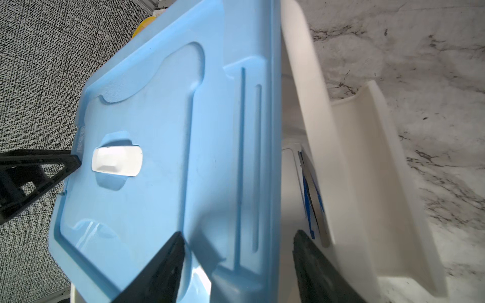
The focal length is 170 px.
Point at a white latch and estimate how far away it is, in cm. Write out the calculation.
Position in the image: (117, 160)
Opposite edges: (115, 174), (118, 146)
Apparent size = √((118 − 115)² + (174 − 146)²) = 28 px
True size ≈ 2.5 cm
Distance from the camera = focal length × true size ÷ apparent size = 170 × 2.5 ÷ 28 = 15.2 cm
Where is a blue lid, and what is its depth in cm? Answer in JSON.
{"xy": [184, 96], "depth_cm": 11.7}
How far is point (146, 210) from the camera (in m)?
0.123
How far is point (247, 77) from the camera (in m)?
0.087
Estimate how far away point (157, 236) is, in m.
0.111
